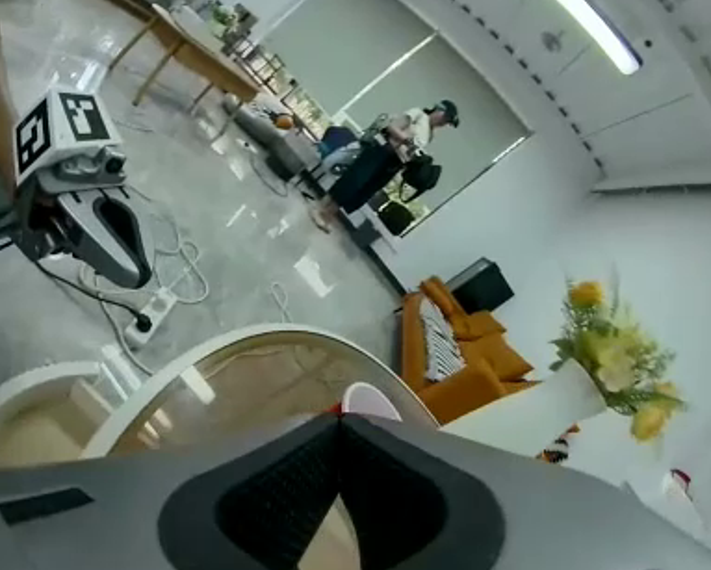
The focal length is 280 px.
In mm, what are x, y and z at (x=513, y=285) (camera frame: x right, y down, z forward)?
(1655, 7, 2766)

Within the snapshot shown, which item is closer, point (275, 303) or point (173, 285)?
point (173, 285)

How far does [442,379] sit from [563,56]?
3.228 m

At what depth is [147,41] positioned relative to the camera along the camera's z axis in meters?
1.773

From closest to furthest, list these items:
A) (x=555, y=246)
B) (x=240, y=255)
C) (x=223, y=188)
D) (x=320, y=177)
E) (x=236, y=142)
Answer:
(x=240, y=255) < (x=223, y=188) < (x=236, y=142) < (x=555, y=246) < (x=320, y=177)

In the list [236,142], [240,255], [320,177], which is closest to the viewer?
[240,255]

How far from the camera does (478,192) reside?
125.92 inches

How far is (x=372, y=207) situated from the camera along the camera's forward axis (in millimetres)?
3527

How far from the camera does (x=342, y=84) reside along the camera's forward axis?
3278 mm

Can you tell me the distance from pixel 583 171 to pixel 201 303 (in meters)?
4.081

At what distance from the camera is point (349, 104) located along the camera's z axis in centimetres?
333.9

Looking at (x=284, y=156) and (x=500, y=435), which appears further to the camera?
(x=284, y=156)

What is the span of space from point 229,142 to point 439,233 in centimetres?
252.3

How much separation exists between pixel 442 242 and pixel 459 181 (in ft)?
2.665

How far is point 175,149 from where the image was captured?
1.195 metres

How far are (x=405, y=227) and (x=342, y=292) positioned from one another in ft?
6.120

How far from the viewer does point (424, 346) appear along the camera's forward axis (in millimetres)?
1373

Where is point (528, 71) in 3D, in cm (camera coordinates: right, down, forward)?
(210.9, -253.5, 260.0)

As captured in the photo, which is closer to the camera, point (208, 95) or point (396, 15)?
point (208, 95)

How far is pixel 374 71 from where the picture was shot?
316.3 cm

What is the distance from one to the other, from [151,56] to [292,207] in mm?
1871

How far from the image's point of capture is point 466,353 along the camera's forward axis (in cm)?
183.6

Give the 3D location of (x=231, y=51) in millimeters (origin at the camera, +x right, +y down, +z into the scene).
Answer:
(-1746, -3347, 3089)
